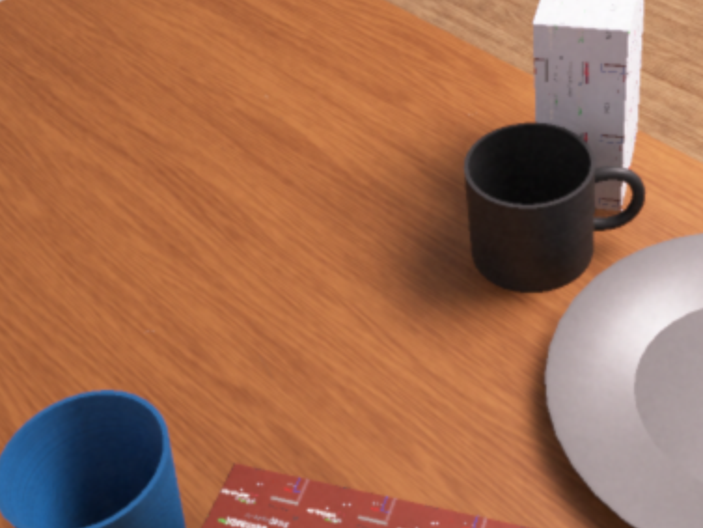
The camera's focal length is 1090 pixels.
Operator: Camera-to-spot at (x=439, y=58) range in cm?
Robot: About 98.1 cm
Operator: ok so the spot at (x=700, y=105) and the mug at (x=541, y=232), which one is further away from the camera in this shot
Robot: The spot at (x=700, y=105)
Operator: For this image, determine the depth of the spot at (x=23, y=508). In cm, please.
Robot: About 61.2 cm
